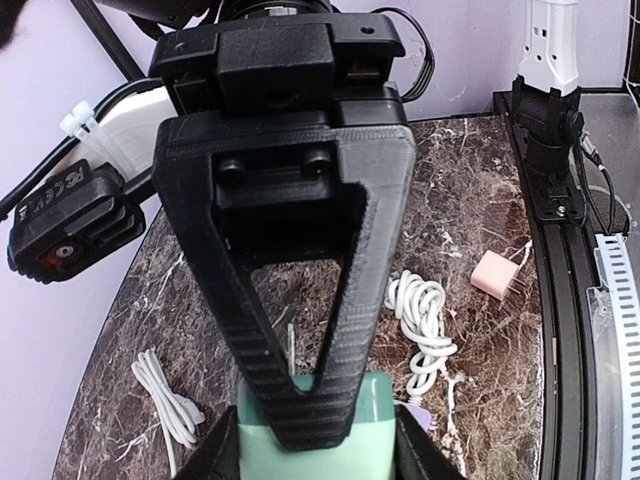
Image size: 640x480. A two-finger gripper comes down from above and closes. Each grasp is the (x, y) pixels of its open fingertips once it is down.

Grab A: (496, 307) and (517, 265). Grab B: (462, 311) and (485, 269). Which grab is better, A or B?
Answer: A

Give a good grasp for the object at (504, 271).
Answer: [[468, 256], [521, 305]]

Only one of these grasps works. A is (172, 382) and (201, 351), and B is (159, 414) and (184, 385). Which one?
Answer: B

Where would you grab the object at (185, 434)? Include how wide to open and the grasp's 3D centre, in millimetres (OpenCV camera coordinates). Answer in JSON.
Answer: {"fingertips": [[154, 405], [190, 389]], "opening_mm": 71, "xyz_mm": [-192, 214, 410]}

